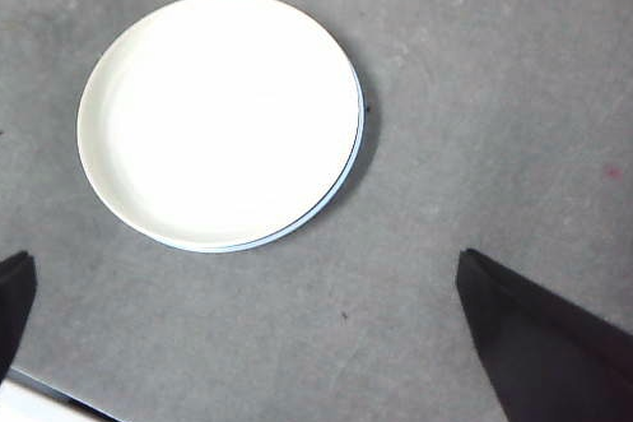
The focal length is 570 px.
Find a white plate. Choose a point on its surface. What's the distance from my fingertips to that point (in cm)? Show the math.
Where the fingertips would meet: at (250, 268), depth ≈ 12.3 cm
White plate: at (219, 116), depth ≈ 44.2 cm
Ahead = object depth - fingertip depth = 44.2 - 12.3 = 31.9 cm
Right of the fingertips ≈ -2.1 cm
Down from the fingertips ≈ -4.1 cm
Total distance = sqrt(ahead^2 + right^2 + down^2) = sqrt(31.9^2 + (-2.1)^2 + (-4.1)^2) = 32.2 cm
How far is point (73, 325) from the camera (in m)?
0.398
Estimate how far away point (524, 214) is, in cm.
36.8
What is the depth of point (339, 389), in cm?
34.6
